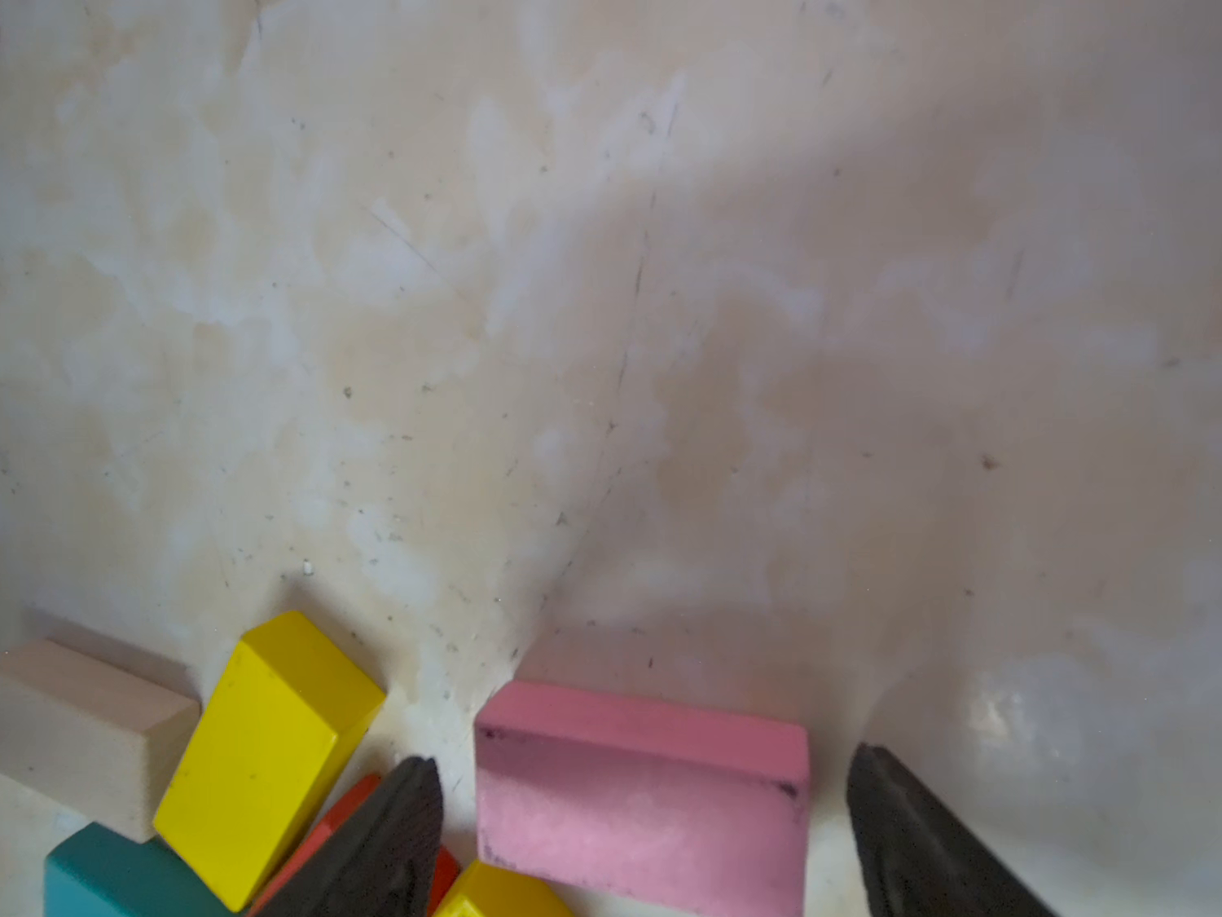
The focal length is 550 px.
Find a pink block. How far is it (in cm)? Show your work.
Location: (648, 800)
Edge pixels: (476, 776), (808, 832)
Span in pixels = sqrt((808 - 476)^2 + (832 - 776)^2) = 337 px
Real span: about 6.2 cm
Distance from the camera = focal length * real span / span in pixels = 550 * 6.2 / 337 = 10.1 cm
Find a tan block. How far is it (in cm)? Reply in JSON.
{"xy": [83, 731], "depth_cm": 13.6}
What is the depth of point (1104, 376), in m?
0.09
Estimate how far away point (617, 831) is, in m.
0.10
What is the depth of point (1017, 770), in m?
0.10
